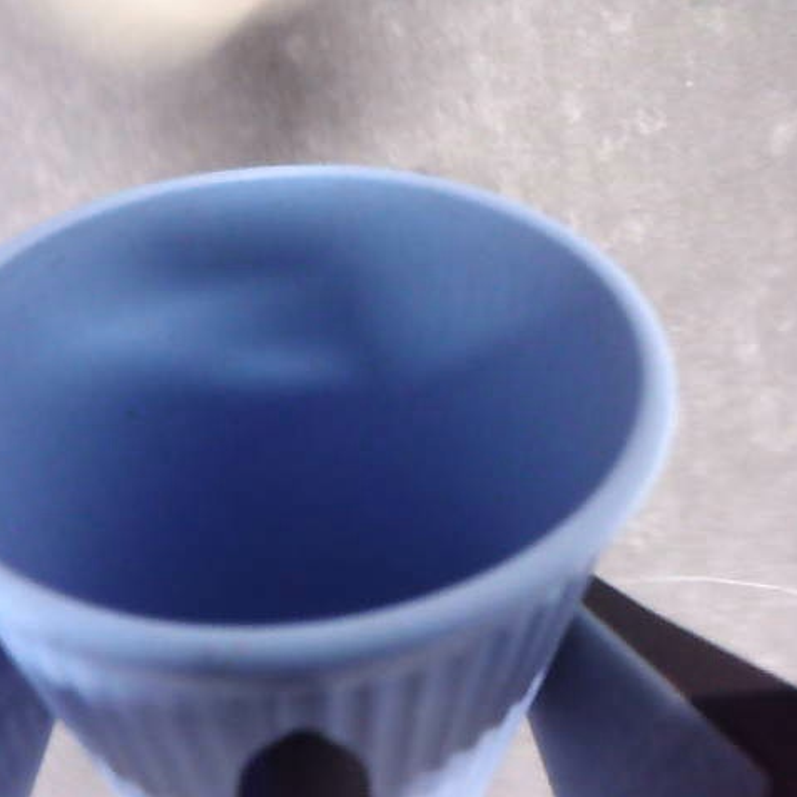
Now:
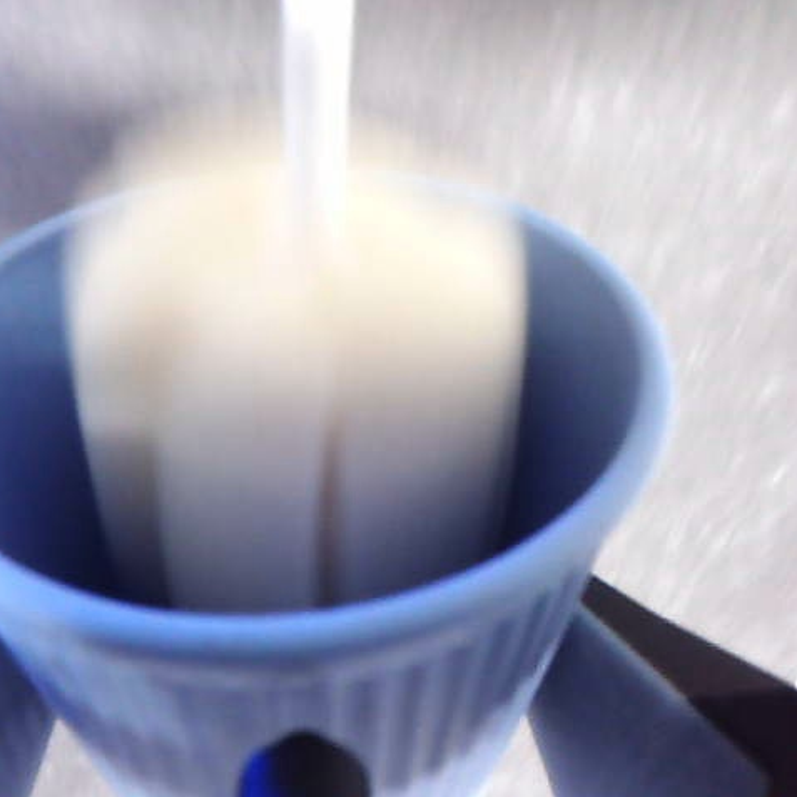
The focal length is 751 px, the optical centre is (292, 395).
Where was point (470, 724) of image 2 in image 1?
on the gripper
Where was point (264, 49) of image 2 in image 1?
out of view
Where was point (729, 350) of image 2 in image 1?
[708, 97]
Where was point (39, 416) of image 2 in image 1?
moved
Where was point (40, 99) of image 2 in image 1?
out of view
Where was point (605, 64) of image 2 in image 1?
out of view
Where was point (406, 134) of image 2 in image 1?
out of view
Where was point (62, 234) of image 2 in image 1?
moved
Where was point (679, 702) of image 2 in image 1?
on the gripper
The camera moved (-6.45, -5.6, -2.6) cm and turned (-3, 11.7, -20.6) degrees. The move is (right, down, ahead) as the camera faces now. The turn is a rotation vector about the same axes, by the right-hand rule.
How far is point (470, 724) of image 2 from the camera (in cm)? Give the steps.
In image 1: it moves with the camera, so can't triangulate
Depth by eye ≈ 5.5 cm
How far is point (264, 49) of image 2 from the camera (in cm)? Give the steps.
In image 1: out of view, so can't triangulate
Depth by eye ≈ 15.6 cm
